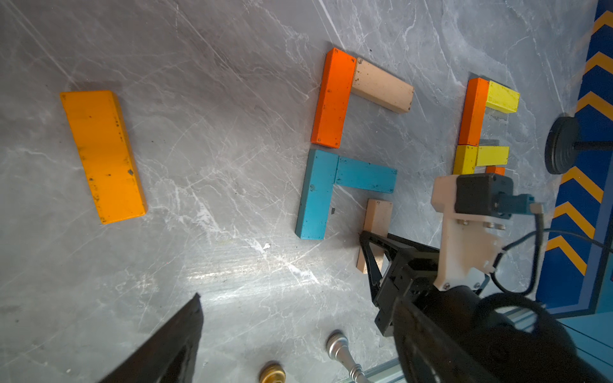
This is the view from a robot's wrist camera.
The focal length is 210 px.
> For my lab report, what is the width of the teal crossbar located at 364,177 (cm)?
2.9cm.
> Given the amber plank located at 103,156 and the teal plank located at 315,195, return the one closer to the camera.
The amber plank.
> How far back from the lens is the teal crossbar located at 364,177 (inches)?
9.8in.
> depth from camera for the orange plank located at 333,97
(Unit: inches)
8.6in.
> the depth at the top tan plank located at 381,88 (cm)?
24.1cm.
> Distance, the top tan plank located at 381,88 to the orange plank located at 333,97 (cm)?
6.5cm.
